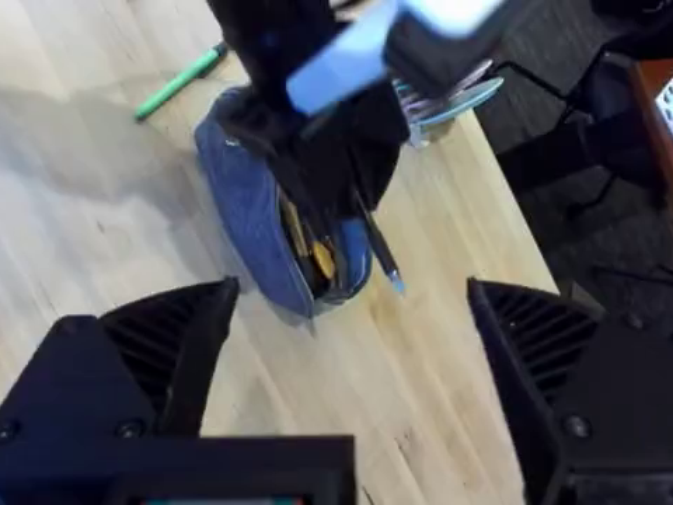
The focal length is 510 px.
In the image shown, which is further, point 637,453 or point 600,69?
point 600,69

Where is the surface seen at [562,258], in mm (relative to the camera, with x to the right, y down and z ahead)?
(953, 27, 2139)

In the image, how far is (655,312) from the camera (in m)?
2.40

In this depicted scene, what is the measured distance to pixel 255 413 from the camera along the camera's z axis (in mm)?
501

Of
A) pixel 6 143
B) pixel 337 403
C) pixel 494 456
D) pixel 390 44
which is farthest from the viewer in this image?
pixel 494 456

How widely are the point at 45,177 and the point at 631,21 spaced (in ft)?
10.89

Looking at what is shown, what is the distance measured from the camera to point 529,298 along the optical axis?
0.509 ft

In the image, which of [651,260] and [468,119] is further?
[651,260]

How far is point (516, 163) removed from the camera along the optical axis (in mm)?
1655

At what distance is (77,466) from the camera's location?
0.10m

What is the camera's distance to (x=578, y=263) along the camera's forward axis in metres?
2.19

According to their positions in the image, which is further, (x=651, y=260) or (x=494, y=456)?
(x=651, y=260)

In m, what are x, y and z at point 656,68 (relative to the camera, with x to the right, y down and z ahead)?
(0.821, -0.473, 1.287)

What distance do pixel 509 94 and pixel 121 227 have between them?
2052mm

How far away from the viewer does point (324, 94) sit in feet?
0.79

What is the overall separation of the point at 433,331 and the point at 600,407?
0.52m

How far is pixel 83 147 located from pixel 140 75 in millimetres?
96

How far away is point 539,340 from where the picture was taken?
0.14m

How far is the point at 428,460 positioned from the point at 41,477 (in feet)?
1.81

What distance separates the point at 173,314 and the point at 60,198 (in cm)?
35.8

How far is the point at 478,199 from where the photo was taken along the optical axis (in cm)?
71.1

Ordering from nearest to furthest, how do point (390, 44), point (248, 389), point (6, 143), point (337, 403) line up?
point (390, 44), point (6, 143), point (248, 389), point (337, 403)

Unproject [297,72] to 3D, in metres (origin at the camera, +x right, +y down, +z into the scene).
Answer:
(-0.019, -0.087, 0.248)
